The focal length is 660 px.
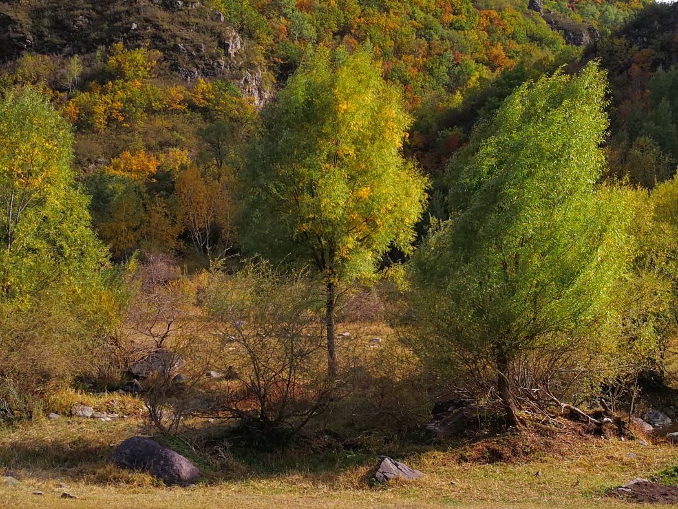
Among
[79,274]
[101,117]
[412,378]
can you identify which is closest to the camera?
[412,378]

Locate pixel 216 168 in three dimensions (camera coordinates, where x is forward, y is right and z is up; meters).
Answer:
(68.37, -12.19, 8.71)

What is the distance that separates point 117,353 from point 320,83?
516 inches

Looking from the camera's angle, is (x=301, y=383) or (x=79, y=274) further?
(x=79, y=274)

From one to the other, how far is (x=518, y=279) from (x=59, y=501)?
1215 centimetres

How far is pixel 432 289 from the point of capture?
62.9 feet

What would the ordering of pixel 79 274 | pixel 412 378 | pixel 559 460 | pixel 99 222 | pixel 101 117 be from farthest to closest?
1. pixel 101 117
2. pixel 99 222
3. pixel 79 274
4. pixel 412 378
5. pixel 559 460

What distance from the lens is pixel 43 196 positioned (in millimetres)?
26385

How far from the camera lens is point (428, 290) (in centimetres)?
1924

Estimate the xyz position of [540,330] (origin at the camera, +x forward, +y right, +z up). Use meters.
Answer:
(18.07, 5.70, -2.13)

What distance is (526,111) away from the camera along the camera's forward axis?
19334 millimetres

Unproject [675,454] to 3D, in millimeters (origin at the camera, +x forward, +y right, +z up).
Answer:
(17299, 9301, -5535)

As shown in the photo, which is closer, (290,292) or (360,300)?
(290,292)

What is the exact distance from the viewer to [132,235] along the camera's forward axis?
60846 mm

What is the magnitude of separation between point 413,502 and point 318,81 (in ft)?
49.3

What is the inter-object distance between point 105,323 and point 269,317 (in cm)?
1064

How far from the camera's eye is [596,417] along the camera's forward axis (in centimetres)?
2055

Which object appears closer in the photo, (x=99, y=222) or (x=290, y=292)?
(x=290, y=292)

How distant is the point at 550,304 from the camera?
1774cm

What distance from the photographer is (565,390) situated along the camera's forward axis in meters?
20.3

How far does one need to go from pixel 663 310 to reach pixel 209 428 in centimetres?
1720

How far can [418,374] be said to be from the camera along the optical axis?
68.9ft

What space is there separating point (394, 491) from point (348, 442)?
199 inches
